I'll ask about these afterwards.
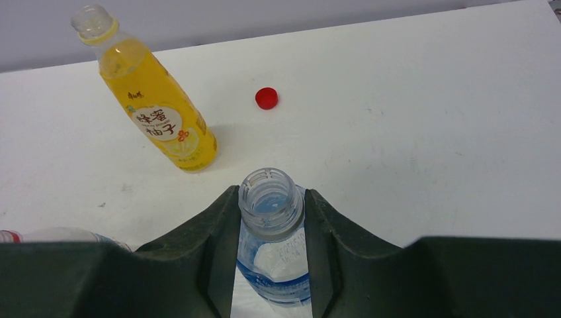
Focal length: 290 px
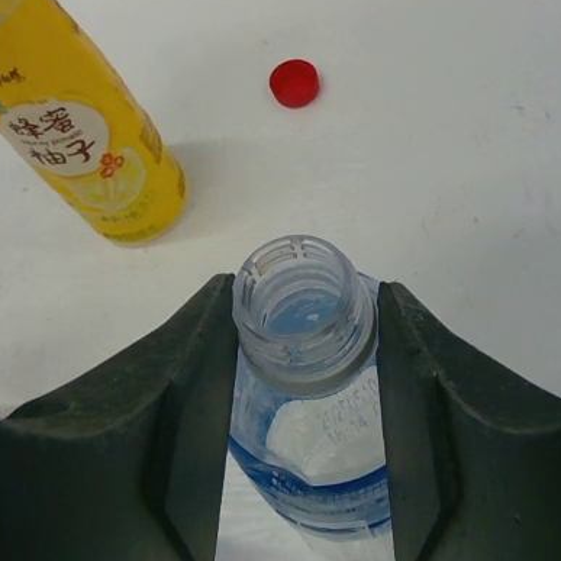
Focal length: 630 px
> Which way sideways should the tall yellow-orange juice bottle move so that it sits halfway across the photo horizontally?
right
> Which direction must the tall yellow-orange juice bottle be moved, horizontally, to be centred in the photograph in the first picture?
right
